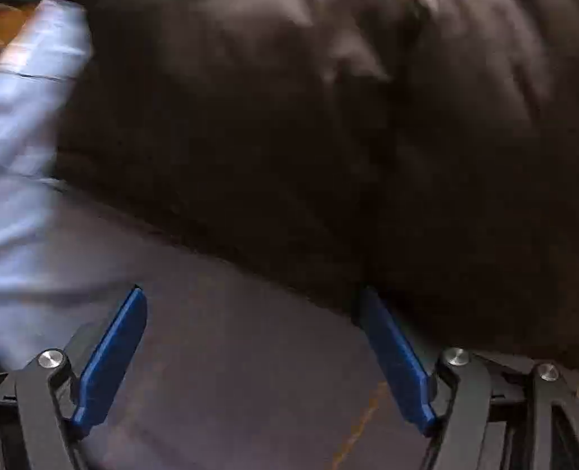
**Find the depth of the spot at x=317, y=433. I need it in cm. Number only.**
20.3

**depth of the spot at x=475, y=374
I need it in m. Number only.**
0.074

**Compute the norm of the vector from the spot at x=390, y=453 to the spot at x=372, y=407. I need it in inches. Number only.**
1.5

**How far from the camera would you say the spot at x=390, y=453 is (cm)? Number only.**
18.7

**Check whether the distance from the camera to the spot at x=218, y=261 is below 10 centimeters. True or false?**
False

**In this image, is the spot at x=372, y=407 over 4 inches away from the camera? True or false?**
True

